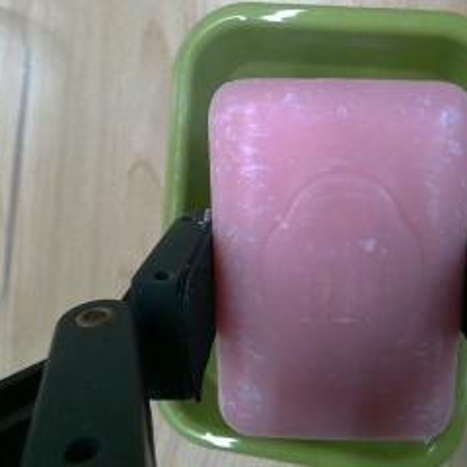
(1) From this photo, how wide is the pink soap bar? Tell me briefly.
Solution: Something like 0.046 m.
(2) Need the closer of the green dish and the pink soap bar to the camera. Tell me briefly.
Solution: Looks like the pink soap bar.
(3) How long does the pink soap bar measure from end to end? Tell me briefly.
Solution: close to 0.067 m
